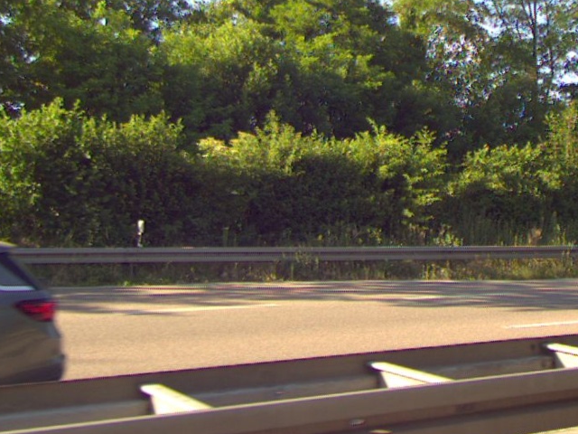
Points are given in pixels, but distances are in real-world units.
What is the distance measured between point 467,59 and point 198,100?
89.3ft

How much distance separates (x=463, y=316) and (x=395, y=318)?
111cm

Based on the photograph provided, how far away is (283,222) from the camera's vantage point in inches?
879

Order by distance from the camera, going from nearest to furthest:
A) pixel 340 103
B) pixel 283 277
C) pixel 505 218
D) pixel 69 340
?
pixel 69 340, pixel 283 277, pixel 505 218, pixel 340 103

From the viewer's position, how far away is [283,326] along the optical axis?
40.6 feet

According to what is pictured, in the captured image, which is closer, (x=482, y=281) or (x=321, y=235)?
(x=482, y=281)

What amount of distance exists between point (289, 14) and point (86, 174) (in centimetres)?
2447

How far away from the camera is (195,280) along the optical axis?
7.77m

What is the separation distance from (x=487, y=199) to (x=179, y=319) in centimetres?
1925

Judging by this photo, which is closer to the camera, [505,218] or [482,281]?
[482,281]

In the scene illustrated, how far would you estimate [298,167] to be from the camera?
914 inches

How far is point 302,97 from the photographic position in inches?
1472

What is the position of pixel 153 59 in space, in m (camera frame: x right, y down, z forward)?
(-5.41, -6.08, 35.33)

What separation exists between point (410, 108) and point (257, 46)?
799 cm

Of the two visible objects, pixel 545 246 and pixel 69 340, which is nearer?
pixel 69 340

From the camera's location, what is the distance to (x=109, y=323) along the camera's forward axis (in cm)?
709

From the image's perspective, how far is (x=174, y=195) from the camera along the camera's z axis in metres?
21.7

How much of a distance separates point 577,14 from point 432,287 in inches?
1822

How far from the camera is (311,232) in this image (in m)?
21.5

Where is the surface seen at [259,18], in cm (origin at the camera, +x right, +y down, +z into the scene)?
(-136, -872, 4048)

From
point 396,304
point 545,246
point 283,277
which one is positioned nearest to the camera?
point 396,304

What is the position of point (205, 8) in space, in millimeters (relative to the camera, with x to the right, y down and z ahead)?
(-3983, -9462, 41674)

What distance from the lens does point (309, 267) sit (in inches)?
815
